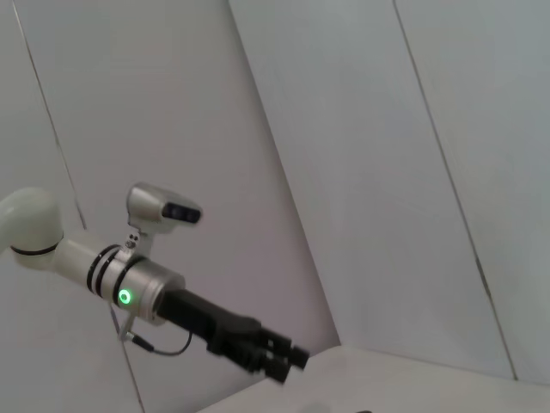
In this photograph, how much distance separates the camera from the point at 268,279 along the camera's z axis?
1019mm

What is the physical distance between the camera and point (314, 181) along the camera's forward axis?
93.1cm

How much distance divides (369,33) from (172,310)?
0.432m

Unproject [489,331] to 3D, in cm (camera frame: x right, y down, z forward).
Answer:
(26.2, 15.6, 65.9)

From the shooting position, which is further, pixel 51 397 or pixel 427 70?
pixel 51 397

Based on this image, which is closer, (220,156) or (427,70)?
(427,70)

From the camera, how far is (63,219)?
904mm

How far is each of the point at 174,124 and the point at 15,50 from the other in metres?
0.292

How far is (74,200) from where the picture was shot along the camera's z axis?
2.996 feet

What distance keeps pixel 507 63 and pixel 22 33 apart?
0.790m

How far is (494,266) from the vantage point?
2.026 ft

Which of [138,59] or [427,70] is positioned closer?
[427,70]

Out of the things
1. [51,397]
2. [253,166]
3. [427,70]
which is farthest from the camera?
[253,166]

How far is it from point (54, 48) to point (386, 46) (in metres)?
0.594

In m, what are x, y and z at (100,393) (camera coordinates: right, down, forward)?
(-0.304, 0.315, 0.889)

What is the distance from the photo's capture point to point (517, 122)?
53.5cm

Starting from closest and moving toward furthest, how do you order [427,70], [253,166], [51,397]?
[427,70] → [51,397] → [253,166]

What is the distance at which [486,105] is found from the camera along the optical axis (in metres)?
0.560

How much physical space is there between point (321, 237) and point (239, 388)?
31.9 centimetres

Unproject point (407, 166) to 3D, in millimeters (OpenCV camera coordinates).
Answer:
(171, -55, 700)

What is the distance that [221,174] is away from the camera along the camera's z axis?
1007 millimetres

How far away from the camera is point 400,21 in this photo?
2.082ft

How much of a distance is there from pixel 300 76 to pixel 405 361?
49.3 centimetres
